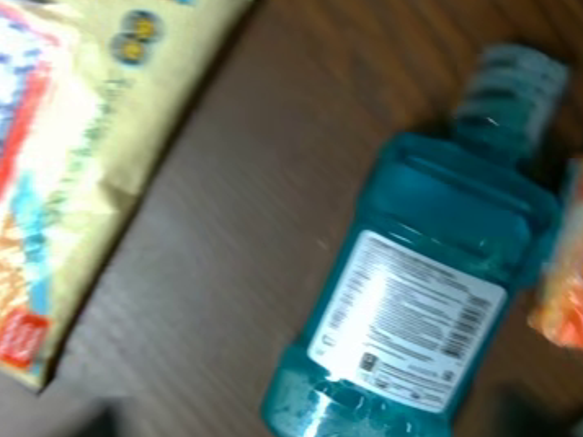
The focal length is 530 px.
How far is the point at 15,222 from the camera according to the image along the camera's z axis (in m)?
0.218

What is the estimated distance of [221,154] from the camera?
0.230 metres

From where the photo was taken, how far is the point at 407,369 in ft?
0.570

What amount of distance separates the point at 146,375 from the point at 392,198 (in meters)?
0.149

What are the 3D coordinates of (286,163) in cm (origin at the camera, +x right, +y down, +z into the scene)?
(-0.2, -2.3, 22.9)

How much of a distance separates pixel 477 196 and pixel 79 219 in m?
0.159

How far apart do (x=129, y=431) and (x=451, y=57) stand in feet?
0.618

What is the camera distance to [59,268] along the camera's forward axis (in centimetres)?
22.7

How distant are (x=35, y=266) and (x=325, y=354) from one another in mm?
131

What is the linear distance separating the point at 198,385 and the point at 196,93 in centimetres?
13.4

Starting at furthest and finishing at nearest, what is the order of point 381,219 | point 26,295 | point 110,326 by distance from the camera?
point 110,326 → point 26,295 → point 381,219

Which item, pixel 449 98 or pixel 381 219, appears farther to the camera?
pixel 449 98

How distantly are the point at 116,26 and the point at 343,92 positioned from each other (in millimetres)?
91

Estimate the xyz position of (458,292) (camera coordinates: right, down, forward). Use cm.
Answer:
(5.5, 2.5, 17.3)

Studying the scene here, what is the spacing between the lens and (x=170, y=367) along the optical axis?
9.75 inches

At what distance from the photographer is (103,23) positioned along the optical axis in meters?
0.195

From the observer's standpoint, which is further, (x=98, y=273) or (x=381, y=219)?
(x=98, y=273)

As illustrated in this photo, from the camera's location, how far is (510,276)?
0.178 m

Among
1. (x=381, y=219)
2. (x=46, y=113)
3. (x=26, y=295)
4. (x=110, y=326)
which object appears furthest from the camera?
(x=110, y=326)

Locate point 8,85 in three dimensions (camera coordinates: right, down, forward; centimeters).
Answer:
(-10.5, -4.9, 19.8)

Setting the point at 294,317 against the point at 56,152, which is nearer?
the point at 56,152

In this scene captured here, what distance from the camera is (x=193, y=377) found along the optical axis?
0.247 m

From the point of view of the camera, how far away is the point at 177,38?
202 millimetres
